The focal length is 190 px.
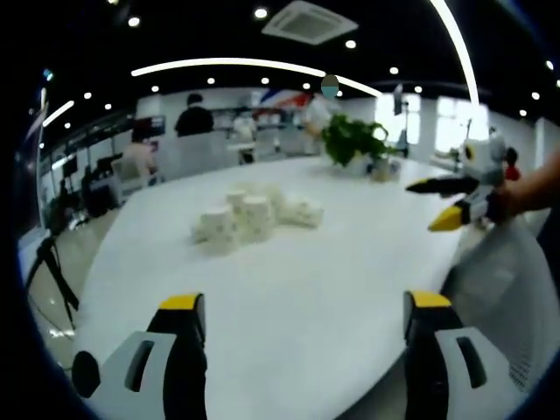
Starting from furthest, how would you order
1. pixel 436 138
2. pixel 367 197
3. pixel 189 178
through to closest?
pixel 436 138 > pixel 189 178 > pixel 367 197

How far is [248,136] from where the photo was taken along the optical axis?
384.1 cm

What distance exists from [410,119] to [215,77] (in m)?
5.67

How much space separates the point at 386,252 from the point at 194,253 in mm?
375

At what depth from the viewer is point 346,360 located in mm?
151

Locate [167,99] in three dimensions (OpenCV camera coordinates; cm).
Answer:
(-342.6, -302.0, 322.7)

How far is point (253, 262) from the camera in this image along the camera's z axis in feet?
1.01

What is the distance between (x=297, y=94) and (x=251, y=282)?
20.815 feet

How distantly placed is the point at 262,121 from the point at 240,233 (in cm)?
539.1

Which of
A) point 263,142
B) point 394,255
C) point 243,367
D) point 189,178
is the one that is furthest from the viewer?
point 263,142

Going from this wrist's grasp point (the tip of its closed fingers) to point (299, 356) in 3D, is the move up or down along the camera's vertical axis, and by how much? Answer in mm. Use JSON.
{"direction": "down", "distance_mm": 102}

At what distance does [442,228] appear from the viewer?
175 millimetres

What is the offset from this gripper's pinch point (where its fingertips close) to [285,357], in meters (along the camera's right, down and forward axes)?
(-0.012, 0.103, 0.034)

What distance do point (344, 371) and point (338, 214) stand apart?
382 millimetres

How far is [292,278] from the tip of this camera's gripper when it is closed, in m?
0.16

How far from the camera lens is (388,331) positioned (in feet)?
0.58

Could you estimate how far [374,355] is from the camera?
15.1 centimetres

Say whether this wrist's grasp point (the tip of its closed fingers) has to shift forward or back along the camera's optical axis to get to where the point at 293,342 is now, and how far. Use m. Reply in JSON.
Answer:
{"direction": "forward", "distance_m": 0.052}

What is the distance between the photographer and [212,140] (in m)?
1.01

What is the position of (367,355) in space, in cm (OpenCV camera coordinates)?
(7.6, 15.5, 15.2)

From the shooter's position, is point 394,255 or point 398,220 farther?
point 398,220

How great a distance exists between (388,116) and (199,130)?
5.35 metres

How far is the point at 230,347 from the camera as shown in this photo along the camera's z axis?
6.40 inches

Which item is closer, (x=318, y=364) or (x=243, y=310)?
(x=318, y=364)

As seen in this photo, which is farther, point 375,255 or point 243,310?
point 375,255

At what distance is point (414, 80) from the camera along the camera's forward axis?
3.05 metres

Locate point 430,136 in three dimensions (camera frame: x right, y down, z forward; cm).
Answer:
(366.7, -219.1, 393.0)
